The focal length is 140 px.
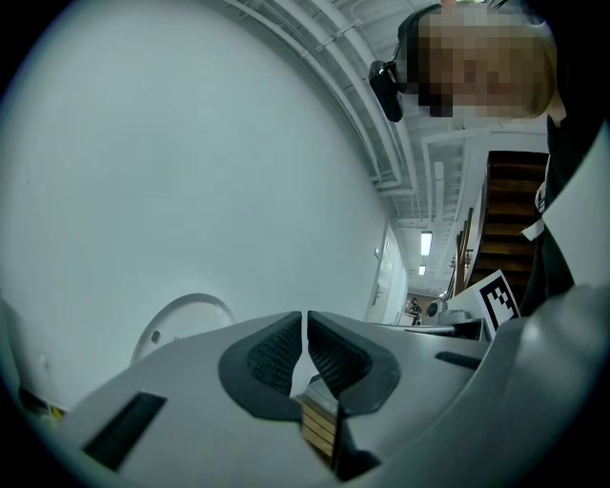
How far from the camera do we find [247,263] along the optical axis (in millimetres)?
609

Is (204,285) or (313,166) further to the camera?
(313,166)

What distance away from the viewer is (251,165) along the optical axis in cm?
60.1

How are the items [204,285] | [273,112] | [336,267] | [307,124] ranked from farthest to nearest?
[336,267]
[307,124]
[273,112]
[204,285]

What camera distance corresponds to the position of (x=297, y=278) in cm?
83.0

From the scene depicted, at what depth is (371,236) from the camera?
5.471ft

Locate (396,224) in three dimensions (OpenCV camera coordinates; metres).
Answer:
(1.809, -0.336, 2.506)

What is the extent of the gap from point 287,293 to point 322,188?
0.725 m

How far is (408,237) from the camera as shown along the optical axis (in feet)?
8.990

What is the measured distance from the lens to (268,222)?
0.682 metres

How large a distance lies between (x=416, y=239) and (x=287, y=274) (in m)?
3.189

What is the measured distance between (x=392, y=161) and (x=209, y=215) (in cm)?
174.2

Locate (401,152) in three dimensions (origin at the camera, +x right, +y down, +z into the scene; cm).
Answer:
(103.5, -94.9, 120.5)

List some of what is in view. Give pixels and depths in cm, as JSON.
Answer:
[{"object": "raised lid", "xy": [186, 319], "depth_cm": 37.9}]

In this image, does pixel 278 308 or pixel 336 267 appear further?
pixel 336 267

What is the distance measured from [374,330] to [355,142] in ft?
5.911

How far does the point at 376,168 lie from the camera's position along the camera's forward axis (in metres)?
1.460

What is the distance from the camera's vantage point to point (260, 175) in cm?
63.8
